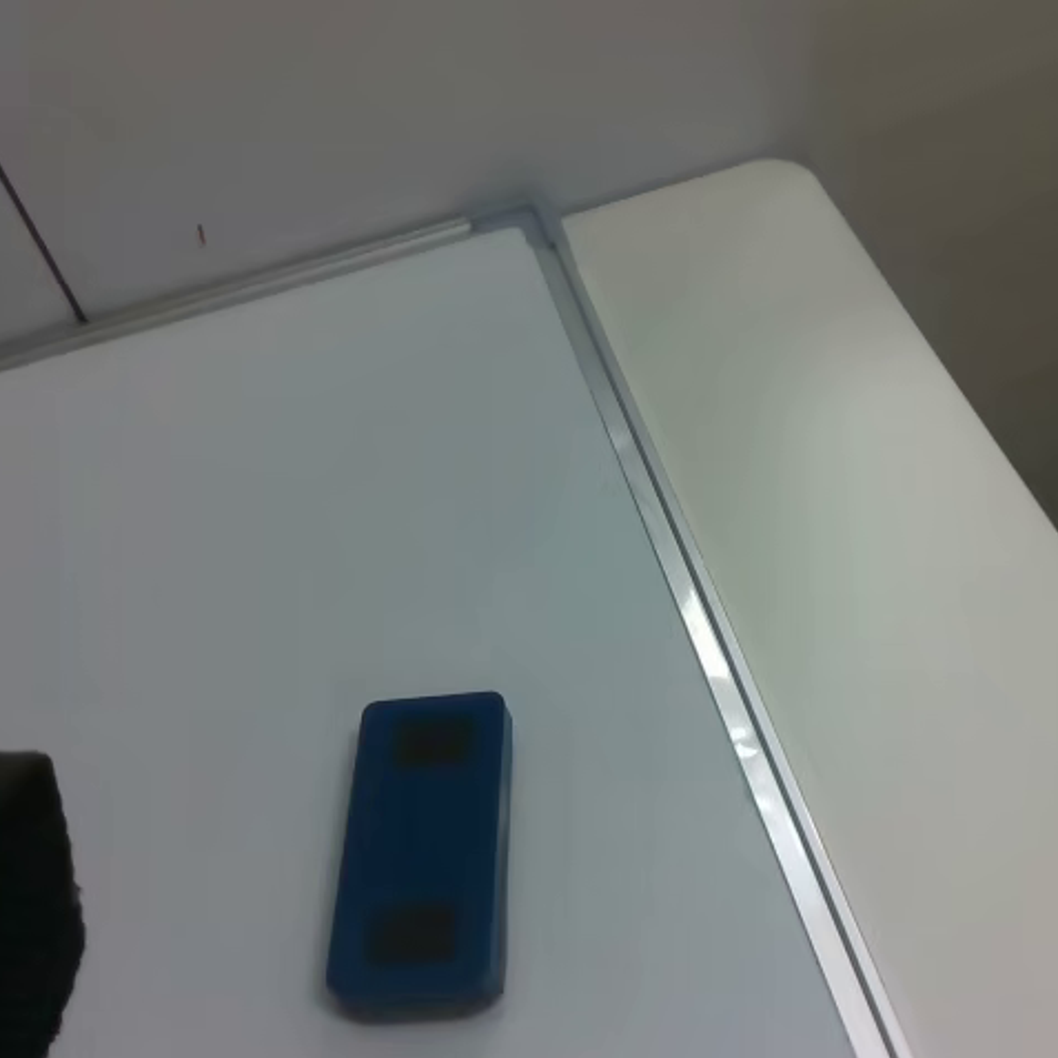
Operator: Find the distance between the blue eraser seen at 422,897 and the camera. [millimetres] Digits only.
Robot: 466
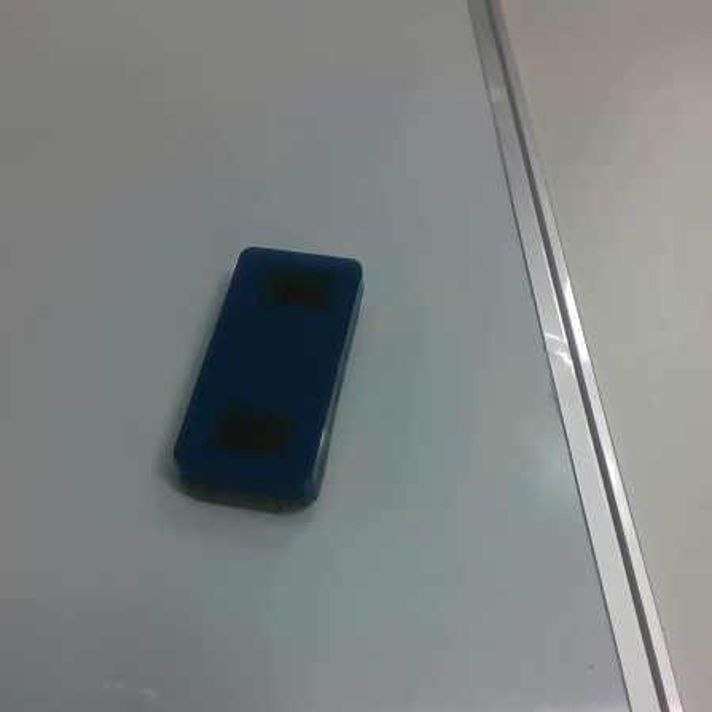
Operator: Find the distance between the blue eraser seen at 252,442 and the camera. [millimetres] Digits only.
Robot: 381
